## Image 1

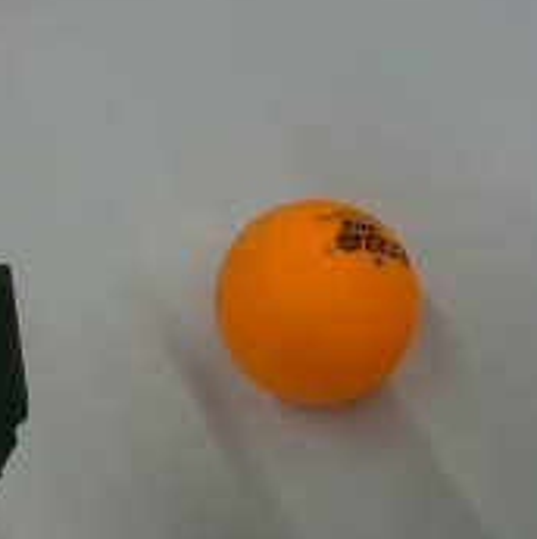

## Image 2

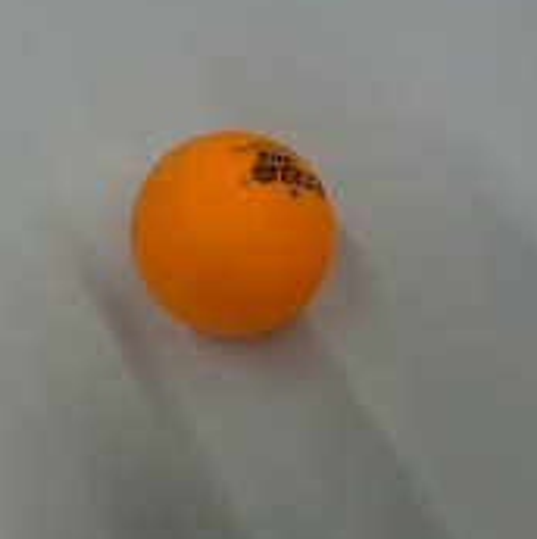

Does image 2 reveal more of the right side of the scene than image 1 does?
yes
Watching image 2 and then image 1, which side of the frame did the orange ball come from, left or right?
left
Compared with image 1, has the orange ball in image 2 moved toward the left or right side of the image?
left
